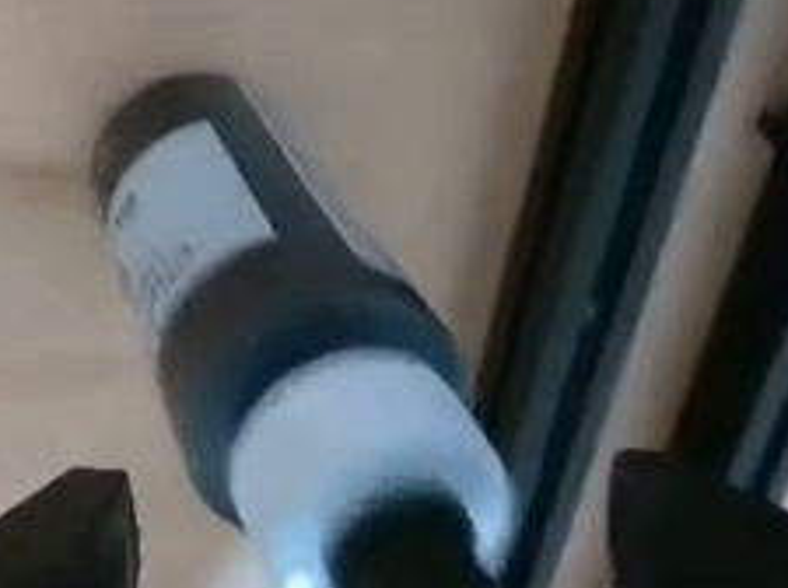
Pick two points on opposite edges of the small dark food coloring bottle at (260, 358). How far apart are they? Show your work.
Real size ≈ 3.4 cm
Edges: (170, 404), (404, 285)
Apparent size = √((404 − 170)² + (404 − 285)²) = 263 px
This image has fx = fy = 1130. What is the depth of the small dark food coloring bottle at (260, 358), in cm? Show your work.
Distance from the camera = focal length × real size / apparent size = 1130 × 3.4 / 263 = 14.6 cm
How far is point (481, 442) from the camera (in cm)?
14.1
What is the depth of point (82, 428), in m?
0.223
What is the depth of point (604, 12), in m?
0.201
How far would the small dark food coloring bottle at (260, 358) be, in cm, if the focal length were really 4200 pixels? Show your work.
Distance from the camera = focal length × real size / apparent size = 4200 × 3.4 / 263 = 54.3 cm
